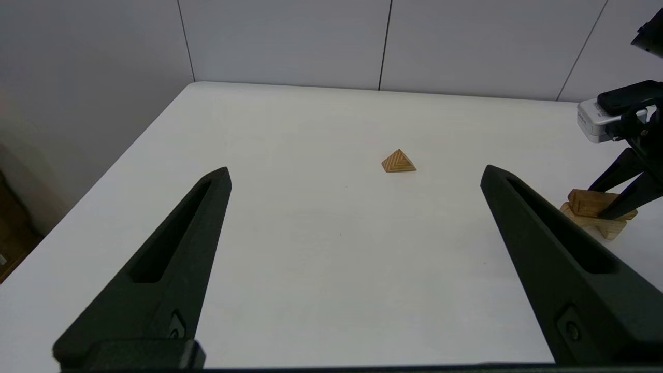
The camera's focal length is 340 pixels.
distance camera the triangular building block located at <398, 161>
Reply in plain English. -> Looking through the camera, the triangular building block located at <398, 161> is about 48.7 centimetres away.
Tell me the distance between the triangular building block located at <398, 161> and the plank located at <590, 201>. Reply in plain English. -> The distance from the triangular building block located at <398, 161> to the plank located at <590, 201> is 23.6 centimetres.
The plank located at <590, 201> is how far from the camera? Reply in plain English. -> Looking through the camera, the plank located at <590, 201> is about 38.5 centimetres away.
What is the distance between the camera and the spot at pixel <72, 229>? Reply in plain English. -> Seen from the camera, the spot at pixel <72, 229> lies at a depth of 36.7 centimetres.
In this picture, how far from the camera is the spot at pixel <602, 284>? Reply in plain English. -> The spot at pixel <602, 284> is at a depth of 7.0 centimetres.
nearer the camera? the spot at pixel <625, 334> or the spot at pixel <197, 167>
Reply in plain English. -> Of the spot at pixel <625, 334> and the spot at pixel <197, 167>, the lower depth value goes to the spot at pixel <625, 334>.
Distance from camera: which is greater, the spot at pixel <498, 356> or the spot at pixel <599, 38>? Reply in plain English. -> Of the spot at pixel <498, 356> and the spot at pixel <599, 38>, the one with the larger depth is the spot at pixel <599, 38>.
Please determine how far apart the spot at pixel <303, 42> and the spot at pixel <602, 284> are. Reply in plain English. -> Measured in 3D, the distance from the spot at pixel <303, 42> to the spot at pixel <602, 284> is 68.1 centimetres.
